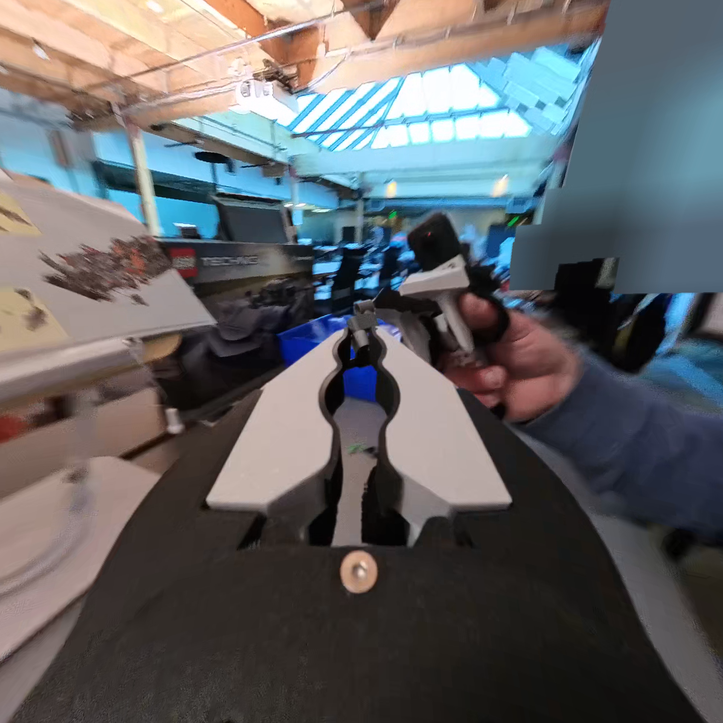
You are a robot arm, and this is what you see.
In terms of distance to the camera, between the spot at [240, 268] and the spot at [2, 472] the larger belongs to the spot at [240, 268].
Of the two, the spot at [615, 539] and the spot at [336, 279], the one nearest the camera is the spot at [615, 539].
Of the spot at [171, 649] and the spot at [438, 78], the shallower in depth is the spot at [171, 649].
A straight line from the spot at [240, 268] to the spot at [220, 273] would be 5cm long.
